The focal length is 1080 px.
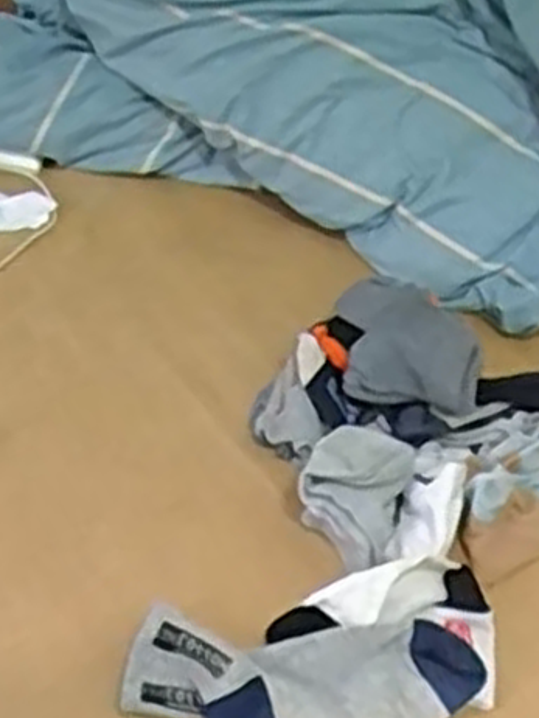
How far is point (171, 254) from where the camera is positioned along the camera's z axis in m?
1.06

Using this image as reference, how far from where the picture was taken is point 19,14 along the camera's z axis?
3.847 feet

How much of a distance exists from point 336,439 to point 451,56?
435mm

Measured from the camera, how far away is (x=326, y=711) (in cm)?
71.8

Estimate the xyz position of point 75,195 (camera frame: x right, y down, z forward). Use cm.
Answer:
(-19.9, -16.8, 108.9)

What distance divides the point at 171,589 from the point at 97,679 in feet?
0.30

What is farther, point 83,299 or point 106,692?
point 83,299

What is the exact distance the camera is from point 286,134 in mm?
1071

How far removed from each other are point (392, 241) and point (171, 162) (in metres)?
0.25

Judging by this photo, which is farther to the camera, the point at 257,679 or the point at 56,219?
the point at 56,219

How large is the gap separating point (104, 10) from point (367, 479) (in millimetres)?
600

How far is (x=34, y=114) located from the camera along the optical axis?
1.09 metres

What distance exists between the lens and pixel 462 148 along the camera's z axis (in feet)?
3.45

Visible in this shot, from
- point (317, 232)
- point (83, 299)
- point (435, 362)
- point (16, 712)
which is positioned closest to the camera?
point (16, 712)

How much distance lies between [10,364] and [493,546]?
41.6 cm

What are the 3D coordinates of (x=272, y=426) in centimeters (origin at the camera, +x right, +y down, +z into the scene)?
(0.2, 5.4, 88.1)

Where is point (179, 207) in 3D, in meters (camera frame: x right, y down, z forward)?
(-0.093, -0.157, 1.106)

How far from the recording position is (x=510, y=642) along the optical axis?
786mm

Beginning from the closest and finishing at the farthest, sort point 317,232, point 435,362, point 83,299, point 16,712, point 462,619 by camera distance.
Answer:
point 16,712 → point 462,619 → point 435,362 → point 83,299 → point 317,232

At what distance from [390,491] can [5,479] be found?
11.33 inches

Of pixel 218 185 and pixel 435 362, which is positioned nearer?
pixel 435 362

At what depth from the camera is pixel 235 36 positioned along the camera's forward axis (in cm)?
105.8

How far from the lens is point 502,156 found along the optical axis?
1.05 meters
